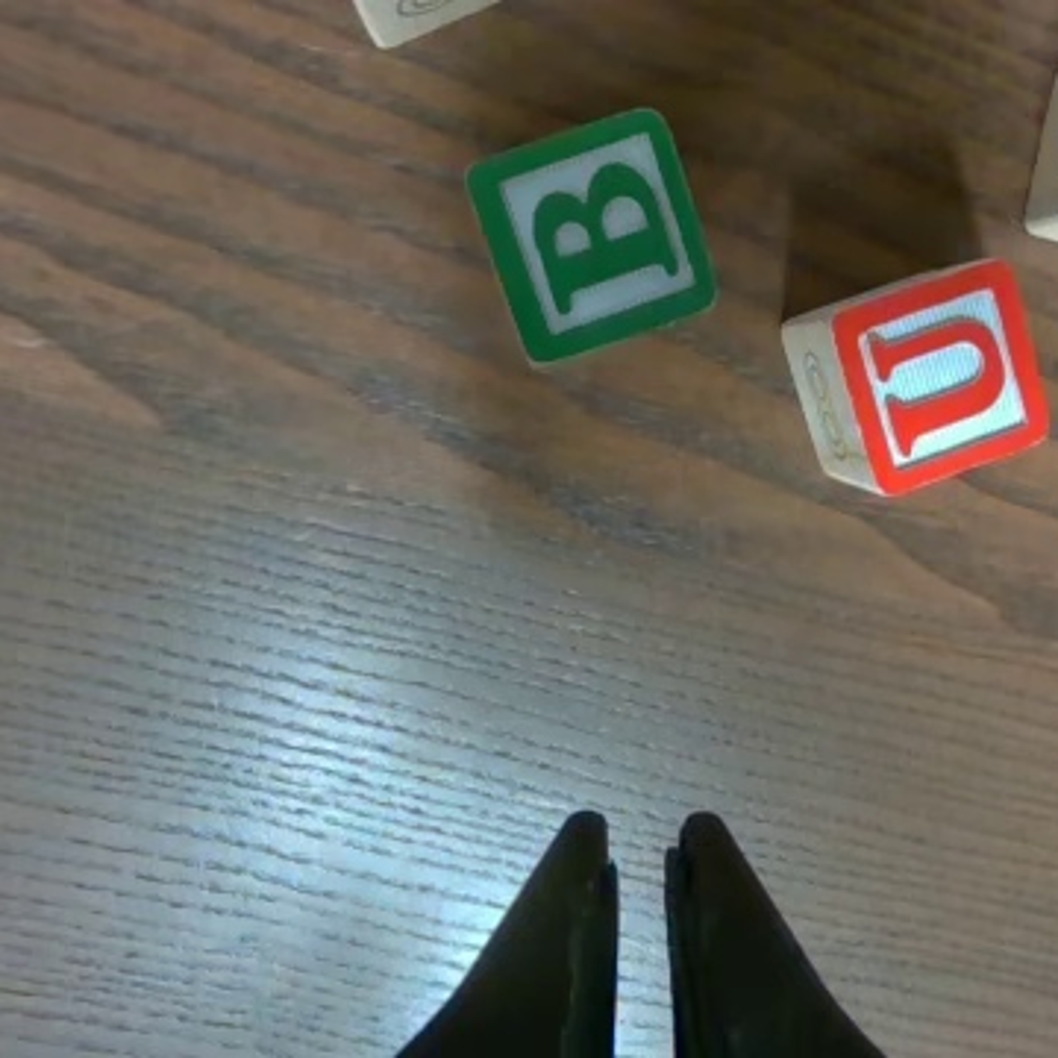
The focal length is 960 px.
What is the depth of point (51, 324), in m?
0.160
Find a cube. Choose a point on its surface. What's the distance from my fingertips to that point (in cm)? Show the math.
Where the fingertips would meet: pixel (627, 868), depth ≈ 9.5 cm
Cube: pixel (912, 354), depth ≈ 14.5 cm
Ahead = object depth - fingertip depth = 14.5 - 9.5 = 5.0 cm
Right of the fingertips ≈ 4.3 cm
Down from the fingertips ≈ -6.0 cm
Distance = sqrt(ahead^2 + right^2 + down^2) = sqrt(5.0^2 + 4.3^2 + (-6.0)^2) = 8.9 cm
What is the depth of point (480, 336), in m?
0.168
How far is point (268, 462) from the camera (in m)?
0.167
